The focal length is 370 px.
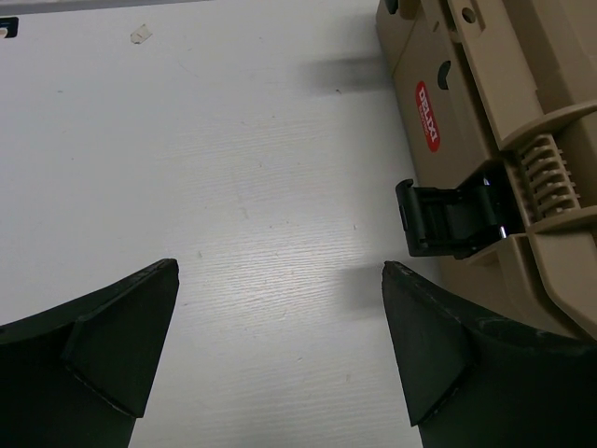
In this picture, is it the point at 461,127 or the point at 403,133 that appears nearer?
the point at 461,127

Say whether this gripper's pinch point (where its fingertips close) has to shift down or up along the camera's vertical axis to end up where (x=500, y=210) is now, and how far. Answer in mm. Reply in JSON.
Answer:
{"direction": "up", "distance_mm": 28}

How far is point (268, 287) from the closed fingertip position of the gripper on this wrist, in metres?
0.228

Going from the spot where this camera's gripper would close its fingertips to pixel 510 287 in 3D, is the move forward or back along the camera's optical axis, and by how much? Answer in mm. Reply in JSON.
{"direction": "forward", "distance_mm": 73}

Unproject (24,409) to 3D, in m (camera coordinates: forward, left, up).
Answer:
(0.067, 0.049, -0.034)

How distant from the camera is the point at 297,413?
1.104 ft

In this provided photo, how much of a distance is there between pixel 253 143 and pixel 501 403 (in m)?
0.391

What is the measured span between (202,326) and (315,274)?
0.123 m

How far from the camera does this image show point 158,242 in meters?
0.383

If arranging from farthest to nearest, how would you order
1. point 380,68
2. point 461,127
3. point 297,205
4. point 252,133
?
point 380,68, point 252,133, point 297,205, point 461,127

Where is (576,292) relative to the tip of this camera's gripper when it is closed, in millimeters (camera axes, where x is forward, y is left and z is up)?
(49, -162, -19)

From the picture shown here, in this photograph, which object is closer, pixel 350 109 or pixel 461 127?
pixel 461 127

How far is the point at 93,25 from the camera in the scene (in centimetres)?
47.5

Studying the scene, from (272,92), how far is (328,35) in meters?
0.119

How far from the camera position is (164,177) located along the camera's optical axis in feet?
1.335

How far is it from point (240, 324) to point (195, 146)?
0.680 ft

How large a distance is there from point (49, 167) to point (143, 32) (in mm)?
214

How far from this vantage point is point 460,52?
0.856ft

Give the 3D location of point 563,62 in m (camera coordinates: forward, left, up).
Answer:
(0.208, -0.156, 0.095)

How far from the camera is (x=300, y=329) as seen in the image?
361 millimetres

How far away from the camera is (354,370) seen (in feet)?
1.150

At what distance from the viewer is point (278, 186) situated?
40.9cm

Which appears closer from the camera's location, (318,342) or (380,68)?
(318,342)

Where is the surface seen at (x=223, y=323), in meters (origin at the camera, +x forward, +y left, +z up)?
(0.359, 0.067, -0.094)

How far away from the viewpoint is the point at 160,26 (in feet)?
1.566

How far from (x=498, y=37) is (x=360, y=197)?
0.659 ft

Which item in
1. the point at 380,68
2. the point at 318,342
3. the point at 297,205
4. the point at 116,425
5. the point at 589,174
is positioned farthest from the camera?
the point at 380,68
